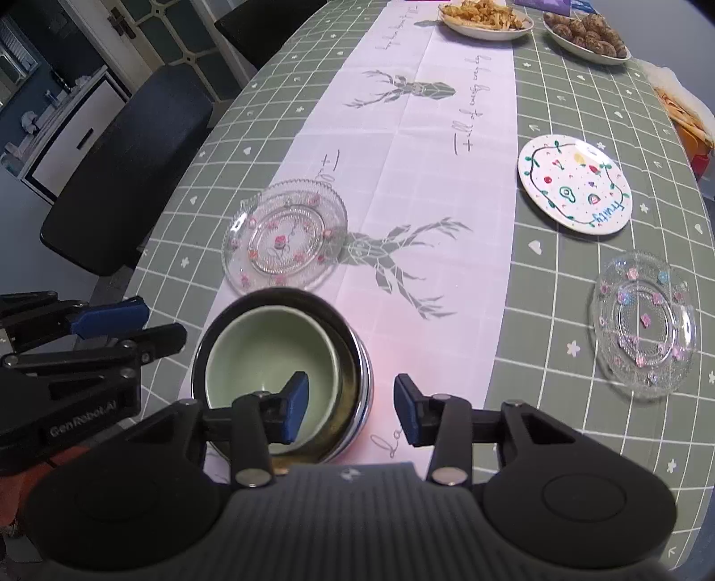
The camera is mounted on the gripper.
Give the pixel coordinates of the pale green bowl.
[268, 344]

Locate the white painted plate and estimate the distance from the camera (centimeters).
[577, 190], 30 centimeters

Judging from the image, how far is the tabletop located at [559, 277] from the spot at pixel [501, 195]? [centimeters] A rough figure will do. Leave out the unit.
11

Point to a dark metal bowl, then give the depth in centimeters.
[358, 358], 20 centimeters

